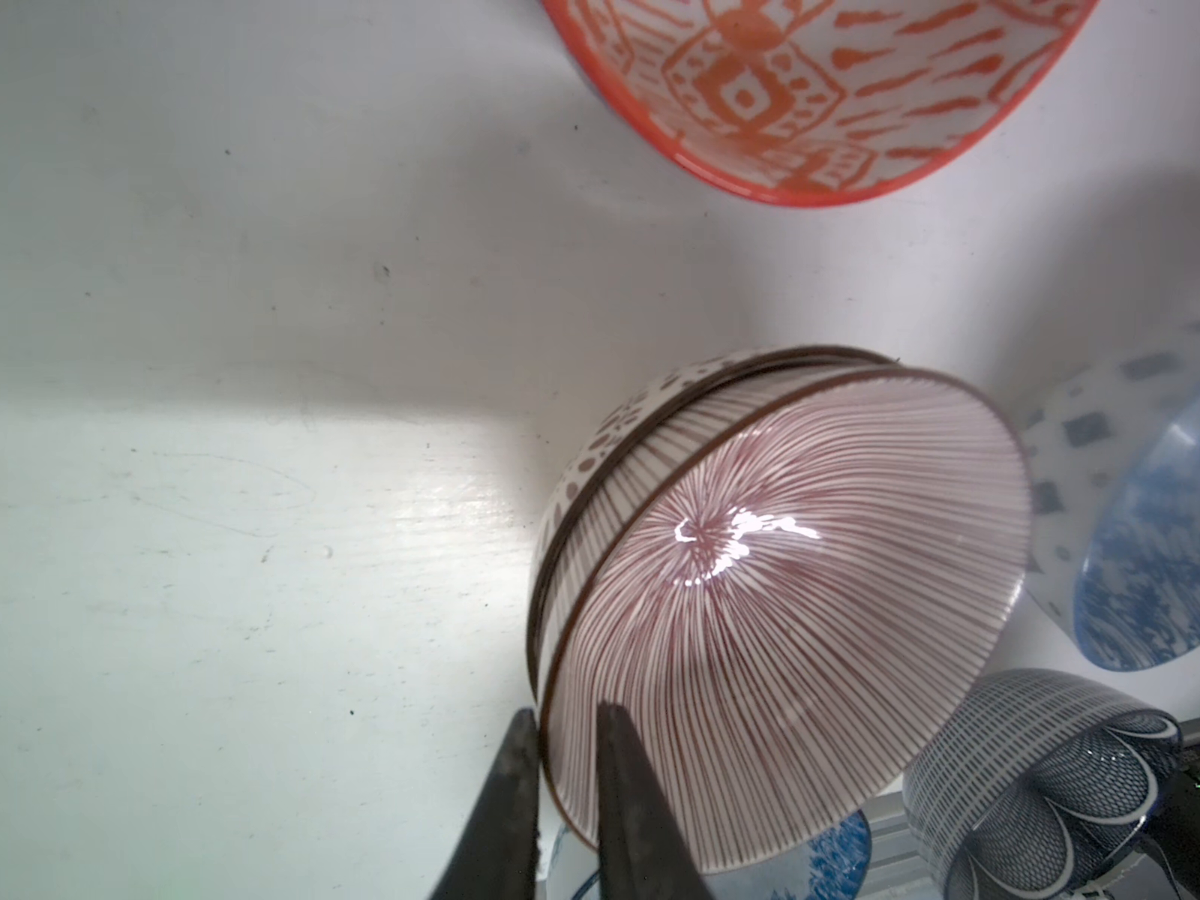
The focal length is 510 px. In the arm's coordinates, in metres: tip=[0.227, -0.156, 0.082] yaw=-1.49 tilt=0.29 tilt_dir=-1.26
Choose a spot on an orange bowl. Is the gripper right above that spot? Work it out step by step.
Orange bowl: pixel (811, 101)
Spot straight below the gripper: (510, 523)
Error right in the picture ≈ 0.069 m
Error up in the picture ≈ 0.106 m
Picture right, in the arm's axes = (cos(yaw), sin(yaw)) = (cos(-1.49), sin(-1.49)) = (0.081, -0.997)
Picture up, in the arm's axes = (-sin(yaw), cos(yaw)) = (0.997, 0.081)
Move = error right × picture right + error up × picture up = 0.069 × (0.081, -0.997) + 0.106 × (0.997, 0.081) = (0.111, -0.060) m
Target = tip + move = (0.227, -0.156) + (0.111, -0.060) = (0.338, -0.216) m
Distance to move = √(0.111² + (-0.060)²) = 0.126 m
Lined up (within 0.02 m)? 0.126 ≥ 0.02, so no
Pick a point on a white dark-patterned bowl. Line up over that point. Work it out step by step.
White dark-patterned bowl: pixel (781, 579)
Spot straight below the gripper: (510, 523)
Error right in the picture ≈ 0.073 m
Error up in the picture ≈ -0.008 m
Picture right, in the arm's axes = (cos(yaw), sin(yaw)) = (cos(-1.49), sin(-1.49)) = (0.081, -0.997)
Picture up, in the arm's axes = (-sin(yaw), cos(yaw)) = (0.997, 0.081)
Move = error right × picture right + error up × picture up = 0.073 × (0.081, -0.997) + (-0.008) × (0.997, 0.081) = (-0.002, -0.073) m
Target = tip + move = (0.227, -0.156) + (-0.002, -0.073) = (0.225, -0.229) m
Distance to move = √((-0.002)² + (-0.073)²) = 0.073 m
Already lined up (within 0.02 m)? 0.073 ≥ 0.02, so no
